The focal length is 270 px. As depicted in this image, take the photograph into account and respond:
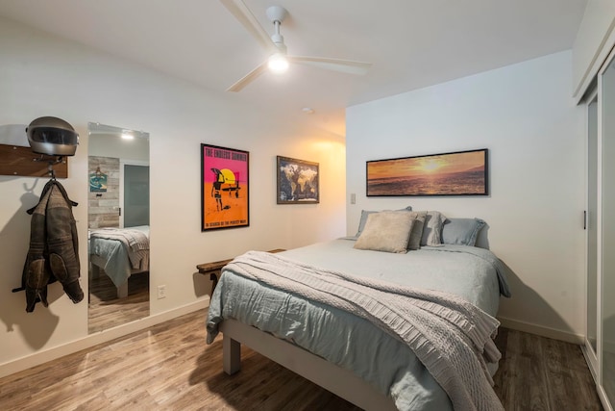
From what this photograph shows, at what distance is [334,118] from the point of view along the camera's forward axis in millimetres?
4145

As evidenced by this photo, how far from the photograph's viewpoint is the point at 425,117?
303 cm

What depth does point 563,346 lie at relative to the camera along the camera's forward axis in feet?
7.27

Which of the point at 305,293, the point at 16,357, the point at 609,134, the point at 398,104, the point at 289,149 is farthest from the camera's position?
the point at 289,149

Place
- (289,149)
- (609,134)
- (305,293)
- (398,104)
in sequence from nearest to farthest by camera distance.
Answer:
(305,293) < (609,134) < (398,104) < (289,149)

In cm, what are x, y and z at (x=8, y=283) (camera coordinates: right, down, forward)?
(-208, 54, 191)

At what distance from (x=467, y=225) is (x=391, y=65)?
1.66 metres

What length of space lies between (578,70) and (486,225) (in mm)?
1378

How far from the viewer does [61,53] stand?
212 centimetres

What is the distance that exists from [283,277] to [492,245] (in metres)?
2.19

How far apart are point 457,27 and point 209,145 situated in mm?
2516

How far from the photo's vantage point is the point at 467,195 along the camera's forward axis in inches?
109

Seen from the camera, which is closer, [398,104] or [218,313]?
[218,313]

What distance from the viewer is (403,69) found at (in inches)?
104

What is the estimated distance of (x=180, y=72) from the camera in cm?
269

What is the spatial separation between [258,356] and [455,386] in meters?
1.57

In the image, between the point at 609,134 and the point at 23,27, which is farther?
the point at 23,27

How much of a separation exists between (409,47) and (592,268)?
2.18 meters

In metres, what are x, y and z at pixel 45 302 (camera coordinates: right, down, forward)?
(-1.87, 0.69, 1.96)

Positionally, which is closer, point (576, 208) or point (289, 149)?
point (576, 208)

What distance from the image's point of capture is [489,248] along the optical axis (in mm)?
2639

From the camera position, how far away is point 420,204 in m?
3.05

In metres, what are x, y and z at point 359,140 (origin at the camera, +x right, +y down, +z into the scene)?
(0.67, -0.84, 3.53)
